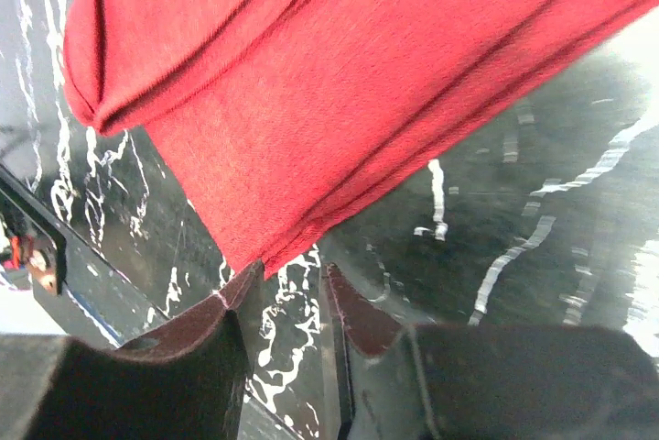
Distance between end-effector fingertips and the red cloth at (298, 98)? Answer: 70 millimeters.
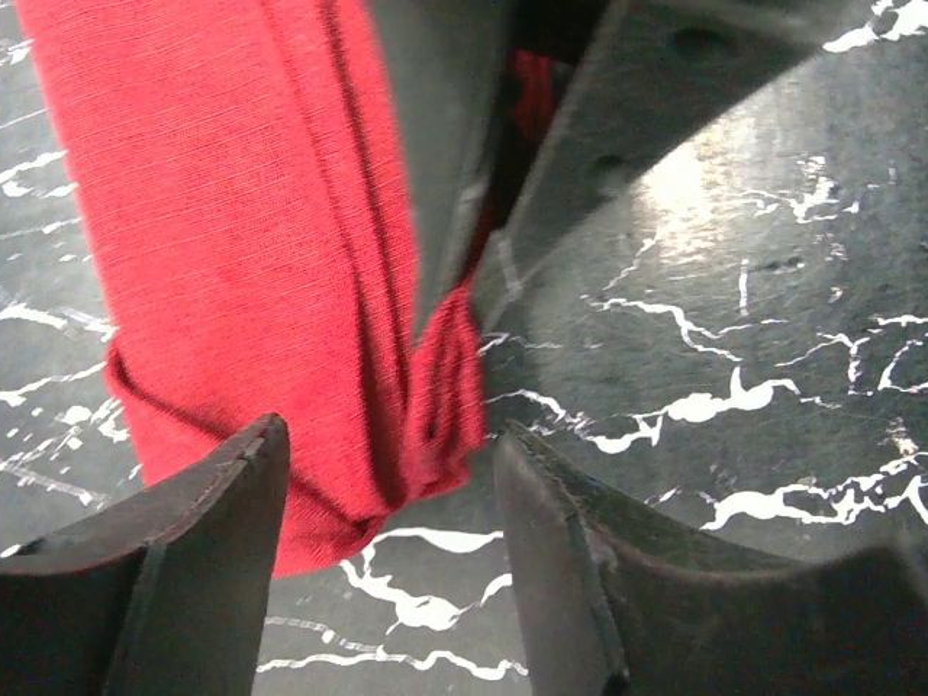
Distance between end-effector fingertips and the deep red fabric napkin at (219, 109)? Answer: 122 millimeters.
